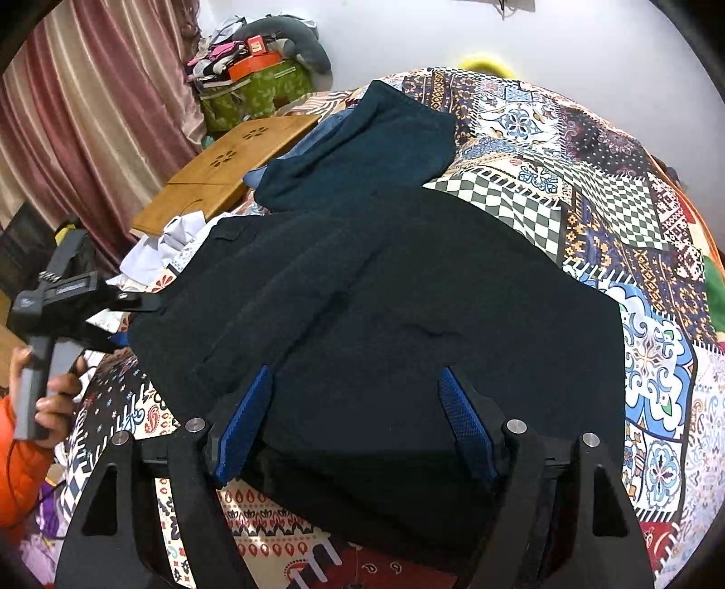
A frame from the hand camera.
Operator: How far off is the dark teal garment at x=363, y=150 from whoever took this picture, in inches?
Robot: That's 15.3in.
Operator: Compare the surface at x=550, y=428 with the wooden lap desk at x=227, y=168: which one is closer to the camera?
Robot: I'd say the surface at x=550, y=428.
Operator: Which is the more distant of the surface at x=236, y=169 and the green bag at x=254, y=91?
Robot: the green bag at x=254, y=91
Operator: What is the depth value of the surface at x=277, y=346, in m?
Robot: Roughly 0.135m.
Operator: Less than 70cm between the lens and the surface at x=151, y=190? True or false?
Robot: False.
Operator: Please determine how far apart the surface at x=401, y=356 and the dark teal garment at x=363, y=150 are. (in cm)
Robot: Approximately 36.5cm.
